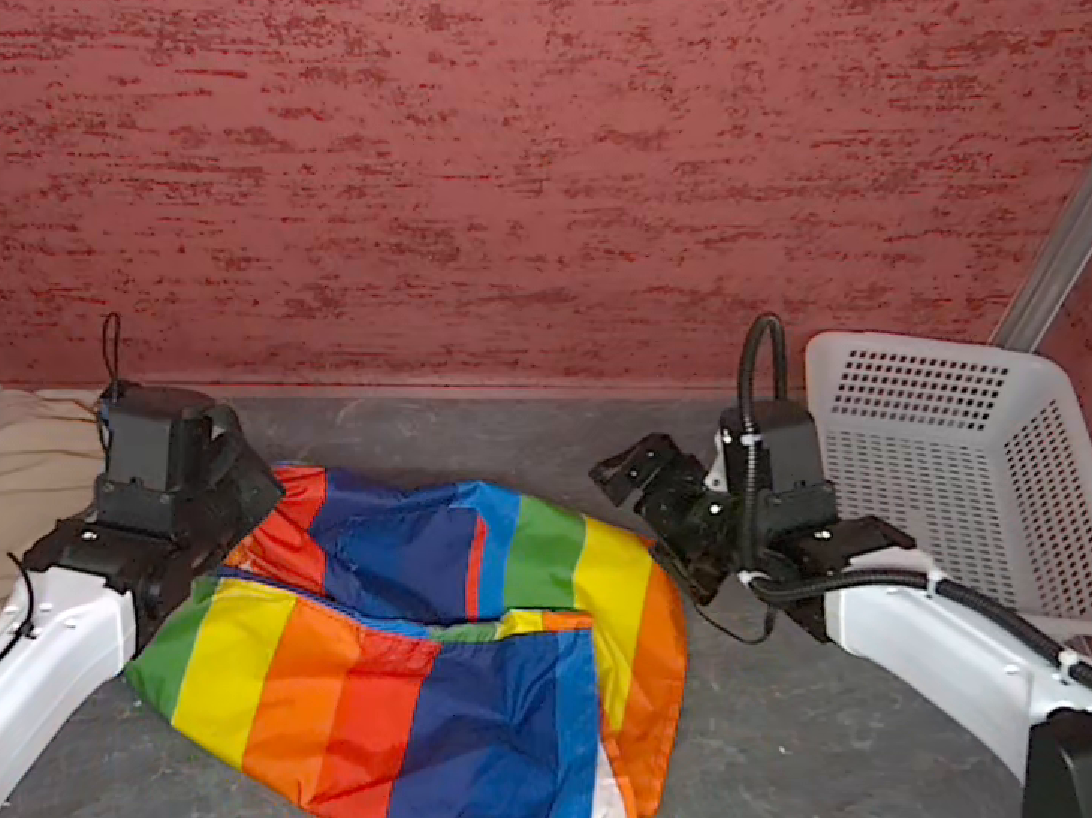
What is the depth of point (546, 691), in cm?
96.7
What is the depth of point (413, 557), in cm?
98.6
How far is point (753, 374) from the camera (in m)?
0.731
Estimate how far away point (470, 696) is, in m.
0.956
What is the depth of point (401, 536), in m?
0.967
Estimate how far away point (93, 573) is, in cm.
61.2
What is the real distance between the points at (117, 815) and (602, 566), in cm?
48.2
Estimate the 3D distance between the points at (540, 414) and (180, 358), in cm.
41.8
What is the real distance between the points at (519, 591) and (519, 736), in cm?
14.4
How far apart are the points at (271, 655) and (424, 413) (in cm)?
40.5
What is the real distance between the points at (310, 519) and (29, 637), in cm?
37.7
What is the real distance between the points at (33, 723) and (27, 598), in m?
0.078
